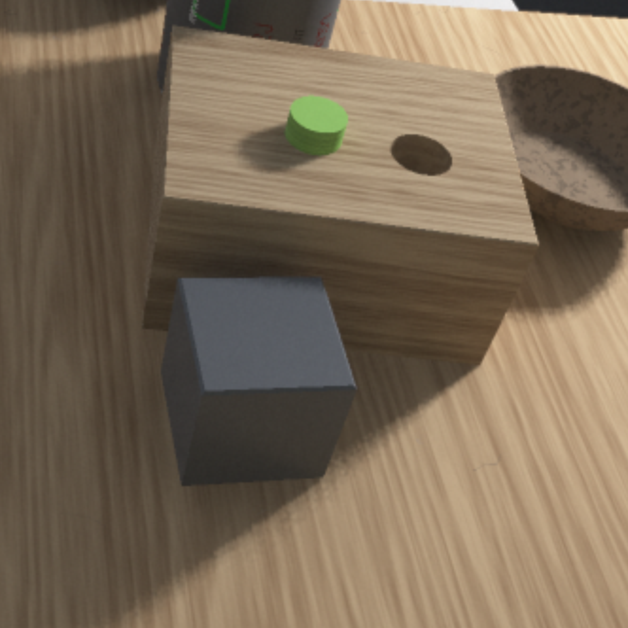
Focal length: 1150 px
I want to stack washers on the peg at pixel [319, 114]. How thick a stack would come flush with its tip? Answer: 9 millimeters
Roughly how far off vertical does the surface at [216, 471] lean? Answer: 0 degrees
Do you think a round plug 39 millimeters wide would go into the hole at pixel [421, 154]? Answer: nope
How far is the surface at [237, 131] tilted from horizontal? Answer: 0 degrees
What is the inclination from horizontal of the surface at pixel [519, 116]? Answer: 43 degrees
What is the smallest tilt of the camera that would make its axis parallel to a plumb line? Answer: 45 degrees
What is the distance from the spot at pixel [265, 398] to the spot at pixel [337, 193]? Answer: 76 millimeters
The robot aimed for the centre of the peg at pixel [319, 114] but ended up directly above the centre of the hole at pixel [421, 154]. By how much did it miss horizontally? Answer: 36 millimeters
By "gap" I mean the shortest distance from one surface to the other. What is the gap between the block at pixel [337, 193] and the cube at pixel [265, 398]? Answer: 11 millimeters
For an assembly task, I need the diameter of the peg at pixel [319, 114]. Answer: 19 millimeters
